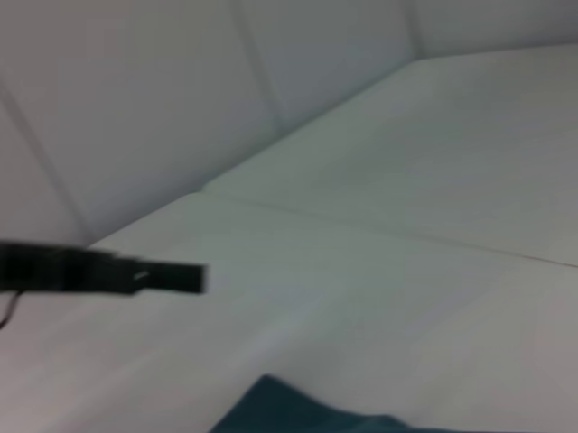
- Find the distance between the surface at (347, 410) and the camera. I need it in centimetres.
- roughly 35.5 centimetres
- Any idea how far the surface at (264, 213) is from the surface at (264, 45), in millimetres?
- roughly 386 millimetres
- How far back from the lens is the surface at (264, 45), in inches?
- roughly 37.6 inches
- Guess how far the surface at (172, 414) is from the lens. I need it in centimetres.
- roughly 41.4 centimetres
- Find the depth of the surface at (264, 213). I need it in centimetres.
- roughly 70.6 centimetres
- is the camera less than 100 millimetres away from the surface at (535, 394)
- nope
